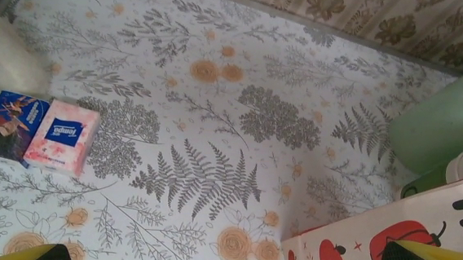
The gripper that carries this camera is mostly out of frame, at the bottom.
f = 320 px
How far ahead of the fingertips is the pale green cup, measured along the gripper's pointing direction? A rough figure will do. -> 31 centimeters
Measure the sideways offset of the pale green cup from the jaws. A rough figure will do. -> Right: 28 centimeters
